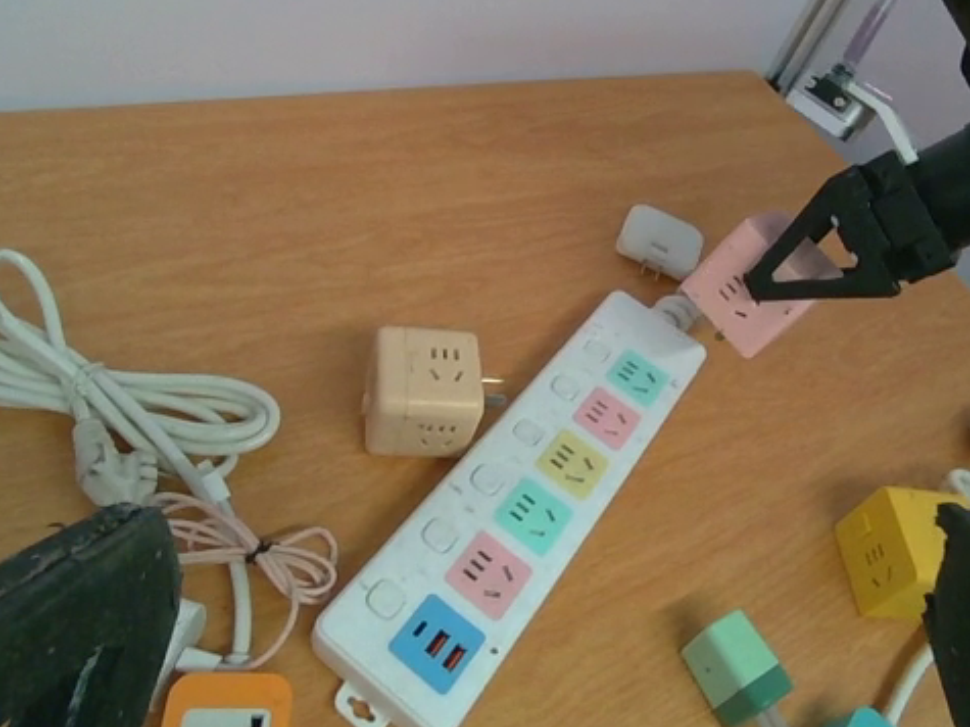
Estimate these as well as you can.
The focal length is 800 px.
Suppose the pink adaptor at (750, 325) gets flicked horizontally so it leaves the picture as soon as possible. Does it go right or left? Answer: right
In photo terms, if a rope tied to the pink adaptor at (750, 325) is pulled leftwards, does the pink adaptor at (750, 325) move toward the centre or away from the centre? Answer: toward the centre
